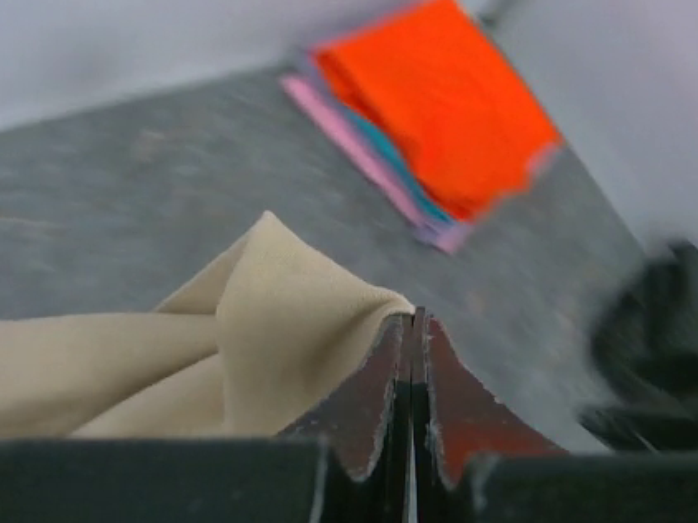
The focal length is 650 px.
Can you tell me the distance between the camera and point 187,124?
25.60 inches

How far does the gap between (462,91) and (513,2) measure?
10.37 inches

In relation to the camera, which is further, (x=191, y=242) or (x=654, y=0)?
(x=654, y=0)

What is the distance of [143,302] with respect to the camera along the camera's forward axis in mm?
570

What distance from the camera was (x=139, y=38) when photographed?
60.1 centimetres

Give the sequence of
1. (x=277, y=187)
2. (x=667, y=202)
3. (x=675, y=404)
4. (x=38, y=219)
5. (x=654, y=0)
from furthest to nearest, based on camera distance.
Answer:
(x=667, y=202), (x=654, y=0), (x=277, y=187), (x=38, y=219), (x=675, y=404)

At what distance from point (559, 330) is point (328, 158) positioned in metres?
0.315

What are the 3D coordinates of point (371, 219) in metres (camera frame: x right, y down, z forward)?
(0.024, -0.044, 0.676)

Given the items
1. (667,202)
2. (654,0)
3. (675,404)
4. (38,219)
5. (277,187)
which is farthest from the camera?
(667,202)

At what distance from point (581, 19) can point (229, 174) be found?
49.1cm

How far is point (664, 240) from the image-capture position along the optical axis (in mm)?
790

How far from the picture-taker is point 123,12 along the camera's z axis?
0.562 meters

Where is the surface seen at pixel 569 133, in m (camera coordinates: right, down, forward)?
(0.307, -0.179, 0.871)

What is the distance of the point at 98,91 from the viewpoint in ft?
2.059

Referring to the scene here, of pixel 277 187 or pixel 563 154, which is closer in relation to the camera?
pixel 277 187

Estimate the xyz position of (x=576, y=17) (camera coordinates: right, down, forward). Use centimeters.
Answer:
(29.2, -31.4, 79.5)

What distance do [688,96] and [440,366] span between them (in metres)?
0.749

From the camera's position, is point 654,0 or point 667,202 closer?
point 654,0

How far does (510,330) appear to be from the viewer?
0.679 meters

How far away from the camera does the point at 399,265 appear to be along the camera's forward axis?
26.20 inches

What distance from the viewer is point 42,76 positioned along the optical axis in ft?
1.913

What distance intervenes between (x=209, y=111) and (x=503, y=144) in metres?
0.309

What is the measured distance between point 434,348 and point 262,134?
0.588 meters
